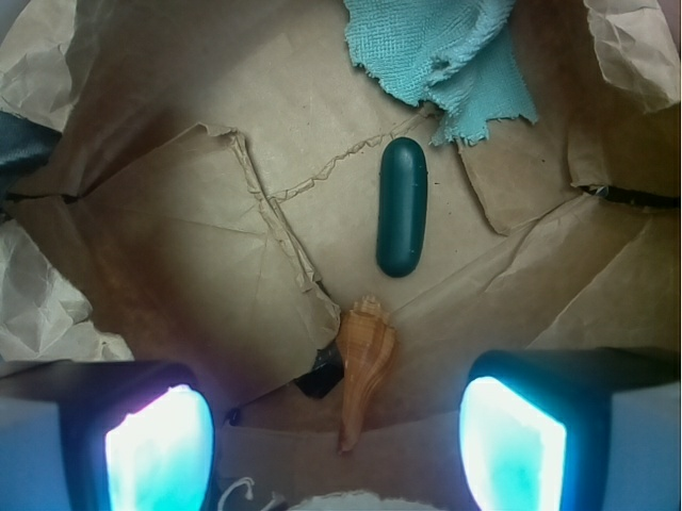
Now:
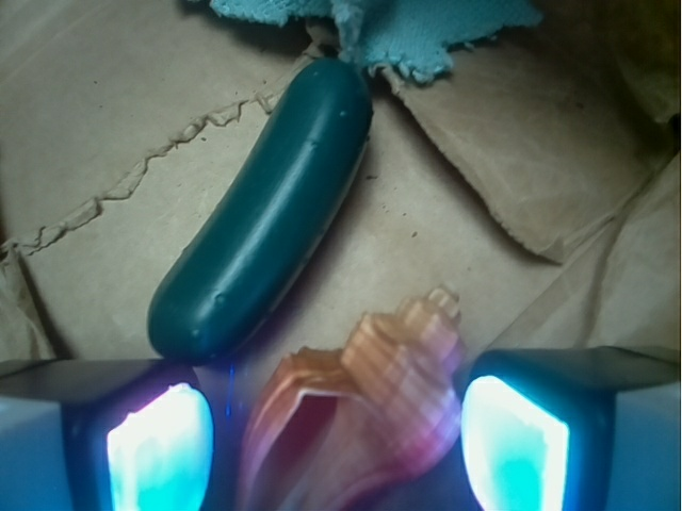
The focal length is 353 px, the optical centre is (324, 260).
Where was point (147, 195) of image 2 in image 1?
[335, 179]
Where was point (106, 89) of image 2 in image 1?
[311, 113]
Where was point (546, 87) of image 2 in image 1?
[530, 149]
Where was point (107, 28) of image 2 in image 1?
[308, 69]
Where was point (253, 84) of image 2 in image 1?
[389, 124]
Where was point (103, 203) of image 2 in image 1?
[315, 181]
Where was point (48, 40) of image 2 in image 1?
[271, 69]
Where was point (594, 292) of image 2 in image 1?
[517, 249]
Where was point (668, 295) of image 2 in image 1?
[542, 258]
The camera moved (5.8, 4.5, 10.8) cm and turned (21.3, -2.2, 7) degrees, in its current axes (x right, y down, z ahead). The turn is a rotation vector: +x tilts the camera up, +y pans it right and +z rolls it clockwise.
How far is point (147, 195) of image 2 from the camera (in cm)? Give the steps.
In image 1: (335, 179)
Lens distortion: small
Without the rotation = (335, 179) rotated by (-21.3, 2.2, -7) degrees = (347, 310)
Parallax in x = 347 - 147 = 200 px
Pixels from centre = 347 - 324 = 23 px
Depth = (focal length · move right - pixels from centre · move ahead) / parallax = (353 · 5.8 - 23 · 10.8) / 200 = (2047.4 - 248.4) / 200 = 1799 / 200 = 9.0 cm
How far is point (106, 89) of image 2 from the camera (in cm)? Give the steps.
In image 1: (311, 113)
Lens distortion: too large to triangulate
Depth by eye ≈ 9.6 cm
